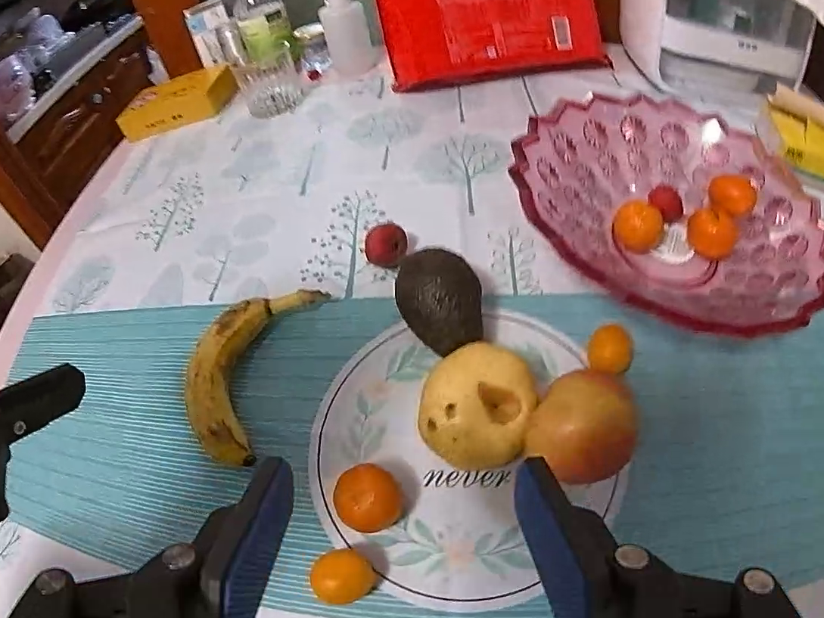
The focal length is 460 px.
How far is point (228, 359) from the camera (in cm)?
32.1
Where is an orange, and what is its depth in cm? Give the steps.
Pixel: (365, 491)
Opposite edges: (352, 466), (381, 530)
Span in the image = √((381 − 352)² + (530 − 466)²) = 70 px
Real span ≈ 4.0 cm
Distance = focal length × real span ÷ span in the image = 460 × 4.0 ÷ 70 = 26.3 cm
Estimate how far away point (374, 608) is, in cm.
23.7
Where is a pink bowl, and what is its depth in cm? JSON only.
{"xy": [601, 153], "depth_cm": 36.7}
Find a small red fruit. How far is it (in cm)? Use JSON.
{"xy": [387, 238], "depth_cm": 34.7}
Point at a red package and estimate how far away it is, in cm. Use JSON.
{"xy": [467, 20], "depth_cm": 44.3}
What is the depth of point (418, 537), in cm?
25.7
